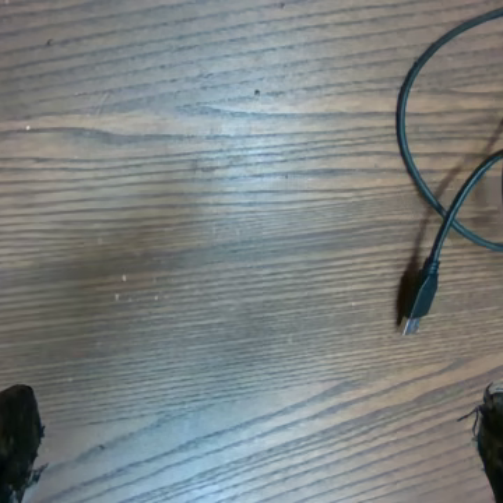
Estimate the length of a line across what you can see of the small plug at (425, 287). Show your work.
Real size ≈ 4.7 cm
Endpoints: (406, 334), (436, 262)
Size in pixels = √((436 - 406)² + (334 - 262)²) = 78 px
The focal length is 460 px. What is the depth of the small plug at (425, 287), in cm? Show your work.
Depth = focal length · real size / size in pixels = 460 · 4.7 / 78 = 27.7 cm
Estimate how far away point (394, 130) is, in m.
0.256
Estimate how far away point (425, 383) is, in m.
0.280
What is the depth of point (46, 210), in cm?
22.9
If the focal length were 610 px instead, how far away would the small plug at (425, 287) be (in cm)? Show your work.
Depth = focal length · real size / size in pixels = 610 · 4.7 / 78 = 36.8 cm
